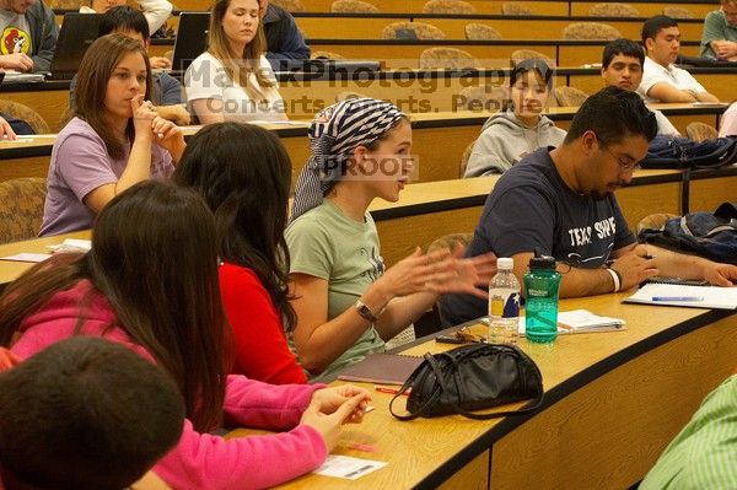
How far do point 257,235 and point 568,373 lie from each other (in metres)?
0.69

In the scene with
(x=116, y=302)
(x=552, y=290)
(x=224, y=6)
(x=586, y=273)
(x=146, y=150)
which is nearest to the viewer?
(x=116, y=302)

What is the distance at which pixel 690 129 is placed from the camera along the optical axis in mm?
8970

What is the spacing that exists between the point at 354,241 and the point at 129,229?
1581 mm

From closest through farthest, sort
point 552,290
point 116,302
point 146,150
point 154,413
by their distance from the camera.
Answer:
point 154,413 → point 116,302 → point 552,290 → point 146,150

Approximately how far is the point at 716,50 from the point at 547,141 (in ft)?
17.3

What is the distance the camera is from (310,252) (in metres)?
3.91

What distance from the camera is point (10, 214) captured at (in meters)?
5.40

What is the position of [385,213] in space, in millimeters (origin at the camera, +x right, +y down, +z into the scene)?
(56, -107, 5614)

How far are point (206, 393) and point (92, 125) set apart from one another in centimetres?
297

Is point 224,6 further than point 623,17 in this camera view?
No

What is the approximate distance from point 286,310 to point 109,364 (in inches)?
70.1

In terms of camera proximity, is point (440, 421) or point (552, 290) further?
point (552, 290)

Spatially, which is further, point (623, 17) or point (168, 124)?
point (623, 17)

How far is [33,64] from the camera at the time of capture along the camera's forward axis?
27.9 ft

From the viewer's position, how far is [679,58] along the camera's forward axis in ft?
38.4

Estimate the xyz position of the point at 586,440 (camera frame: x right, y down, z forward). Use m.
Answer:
(0.47, 0.42, 3.61)

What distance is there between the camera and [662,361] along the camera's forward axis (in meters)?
4.02

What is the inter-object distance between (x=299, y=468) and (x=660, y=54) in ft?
27.2

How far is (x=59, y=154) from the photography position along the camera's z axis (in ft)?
17.5

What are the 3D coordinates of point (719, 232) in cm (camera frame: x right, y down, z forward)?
(104, -4, 496)

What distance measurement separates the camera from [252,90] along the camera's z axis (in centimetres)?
775

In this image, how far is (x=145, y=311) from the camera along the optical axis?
2516mm
